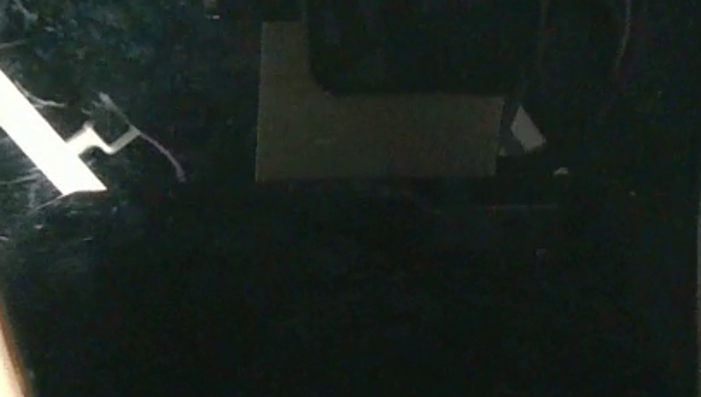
Q1. How far would I have to move to get from the surface at (582, 100) to the surface at (605, 342) in a straight line?
A. 5.2 centimetres B. 2.6 centimetres
A1. B. 2.6 centimetres

Q2. depth of the surface at (168, 171)
A. 7.1 centimetres B. 14.0 centimetres C. 27.4 centimetres
A2. A. 7.1 centimetres

Q3. Give me the depth of the surface at (605, 342).
A. 25.0 centimetres B. 17.0 centimetres C. 7.8 centimetres D. 11.5 centimetres
A3. C. 7.8 centimetres

Q4. Q: distance between the surface at (491, 81) and the surface at (168, 171)?
A. 1.9 centimetres B. 3.2 centimetres
A4. B. 3.2 centimetres

Q5. how far away is the surface at (30, 28) from the camera in this shot
A. 1.2 centimetres B. 3.8 centimetres C. 6.8 centimetres D. 2.1 centimetres
A5. C. 6.8 centimetres

